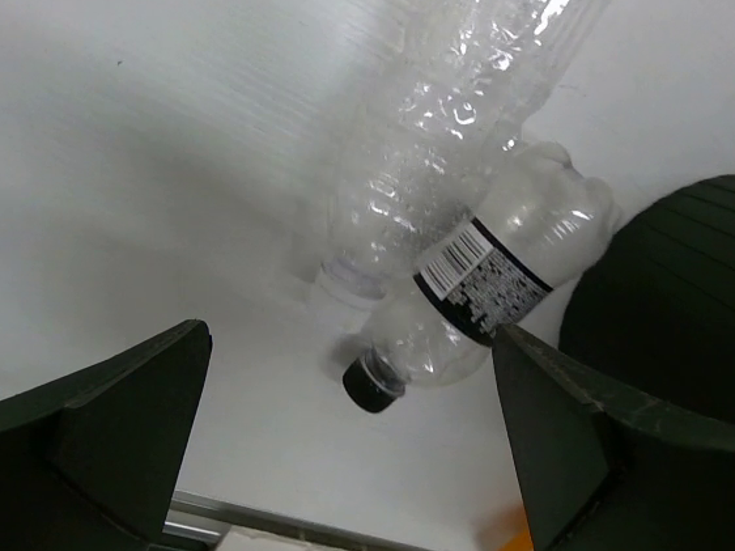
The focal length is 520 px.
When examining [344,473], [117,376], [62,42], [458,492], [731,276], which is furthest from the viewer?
[458,492]

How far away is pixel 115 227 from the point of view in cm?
23.5

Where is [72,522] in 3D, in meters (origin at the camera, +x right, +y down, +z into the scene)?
(-0.048, 0.040, 0.082)

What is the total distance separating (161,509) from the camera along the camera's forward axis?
118 mm

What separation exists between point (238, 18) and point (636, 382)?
0.790ft

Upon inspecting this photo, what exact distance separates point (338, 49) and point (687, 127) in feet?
0.605

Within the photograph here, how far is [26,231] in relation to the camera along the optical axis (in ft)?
0.752

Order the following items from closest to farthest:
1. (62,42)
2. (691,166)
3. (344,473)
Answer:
1. (62,42)
2. (691,166)
3. (344,473)

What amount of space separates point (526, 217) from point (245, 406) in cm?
18.7

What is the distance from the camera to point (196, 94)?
21.6cm

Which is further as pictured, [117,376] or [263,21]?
[263,21]

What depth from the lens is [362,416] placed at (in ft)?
1.027

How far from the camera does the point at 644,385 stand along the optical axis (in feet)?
0.783

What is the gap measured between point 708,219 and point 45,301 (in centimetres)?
32.8

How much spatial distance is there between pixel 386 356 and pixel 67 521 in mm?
179

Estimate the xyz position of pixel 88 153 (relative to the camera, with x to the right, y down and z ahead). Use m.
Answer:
(-0.120, -0.052, 0.219)

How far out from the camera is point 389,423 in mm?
319

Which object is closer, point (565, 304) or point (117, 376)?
point (117, 376)

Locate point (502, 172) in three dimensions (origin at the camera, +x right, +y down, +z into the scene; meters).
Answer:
(0.059, -0.045, 0.222)

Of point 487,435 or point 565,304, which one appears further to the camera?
point 487,435

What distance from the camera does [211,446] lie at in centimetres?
30.4

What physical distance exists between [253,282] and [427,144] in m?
0.115

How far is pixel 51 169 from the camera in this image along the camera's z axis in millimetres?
220
